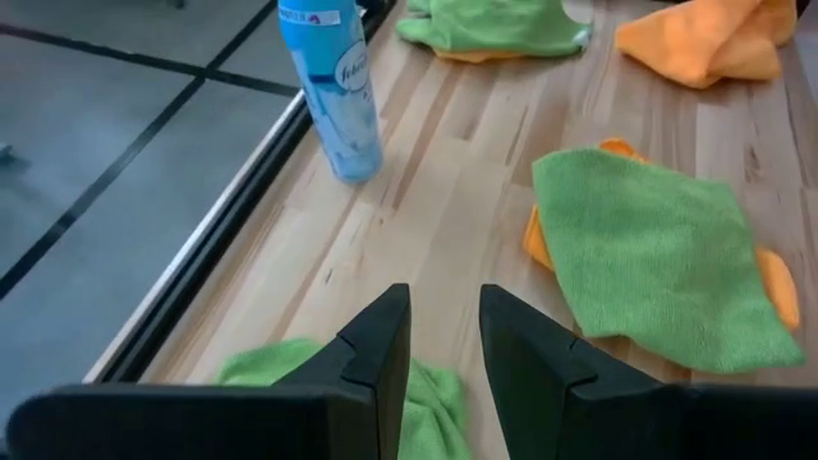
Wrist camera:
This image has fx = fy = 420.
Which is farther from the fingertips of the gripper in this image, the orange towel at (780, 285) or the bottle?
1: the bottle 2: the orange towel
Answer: 2: the orange towel
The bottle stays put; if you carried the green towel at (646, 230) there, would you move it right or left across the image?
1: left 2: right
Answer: 1: left
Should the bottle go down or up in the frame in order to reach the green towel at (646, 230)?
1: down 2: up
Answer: 1: down
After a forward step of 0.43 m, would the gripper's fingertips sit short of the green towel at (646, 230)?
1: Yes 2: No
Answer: 2: No
